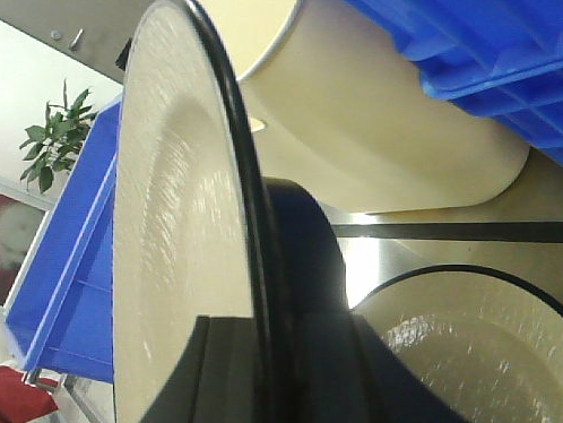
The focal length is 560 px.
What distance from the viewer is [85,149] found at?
3.515ft

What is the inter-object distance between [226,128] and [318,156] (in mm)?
315

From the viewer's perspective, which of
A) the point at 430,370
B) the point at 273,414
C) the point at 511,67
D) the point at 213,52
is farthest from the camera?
the point at 430,370

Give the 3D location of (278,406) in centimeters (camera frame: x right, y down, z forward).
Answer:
(0.0, 3.0, 8.8)

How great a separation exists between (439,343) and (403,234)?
0.486 feet

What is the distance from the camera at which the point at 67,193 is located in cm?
105.8

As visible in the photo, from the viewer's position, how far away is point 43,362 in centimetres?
74.3

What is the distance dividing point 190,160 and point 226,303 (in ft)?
0.21

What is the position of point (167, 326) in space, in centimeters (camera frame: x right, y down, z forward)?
(-5.1, 5.1, 25.0)

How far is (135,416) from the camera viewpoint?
25.0 centimetres

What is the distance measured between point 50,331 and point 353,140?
0.55 meters

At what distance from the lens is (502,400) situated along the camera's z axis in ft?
1.06

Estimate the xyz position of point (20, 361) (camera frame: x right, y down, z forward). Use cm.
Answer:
(-35.7, 20.6, 77.3)

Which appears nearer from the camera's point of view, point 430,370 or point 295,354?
point 295,354

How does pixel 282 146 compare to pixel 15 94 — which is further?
pixel 15 94

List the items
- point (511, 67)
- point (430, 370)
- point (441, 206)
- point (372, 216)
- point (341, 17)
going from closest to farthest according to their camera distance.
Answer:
point (511, 67) → point (341, 17) → point (430, 370) → point (441, 206) → point (372, 216)

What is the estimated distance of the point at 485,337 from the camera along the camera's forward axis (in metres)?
0.34

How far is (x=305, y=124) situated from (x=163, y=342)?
185mm

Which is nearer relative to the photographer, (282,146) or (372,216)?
(282,146)

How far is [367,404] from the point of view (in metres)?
0.09

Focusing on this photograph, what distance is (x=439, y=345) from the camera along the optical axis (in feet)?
1.20

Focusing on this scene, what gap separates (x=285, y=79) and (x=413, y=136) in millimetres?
98

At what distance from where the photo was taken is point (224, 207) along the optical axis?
0.20m
